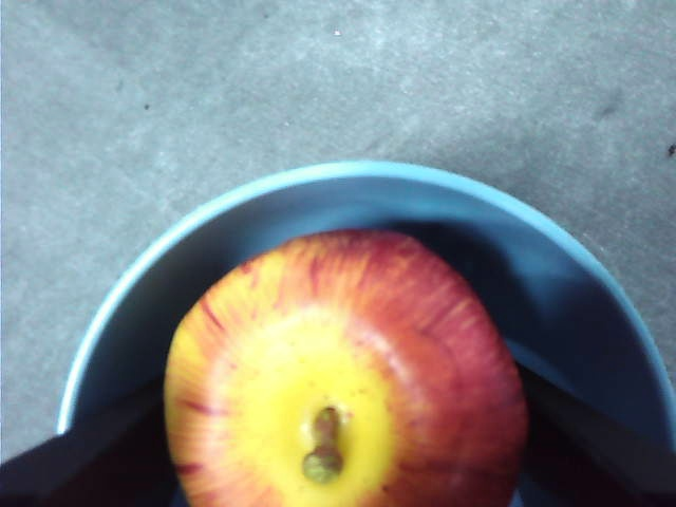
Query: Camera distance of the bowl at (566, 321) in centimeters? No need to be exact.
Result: 11 cm
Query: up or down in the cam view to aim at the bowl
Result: up
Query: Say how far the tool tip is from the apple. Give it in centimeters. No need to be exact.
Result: 5 cm
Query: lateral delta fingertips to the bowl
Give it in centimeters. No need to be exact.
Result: right 5 cm
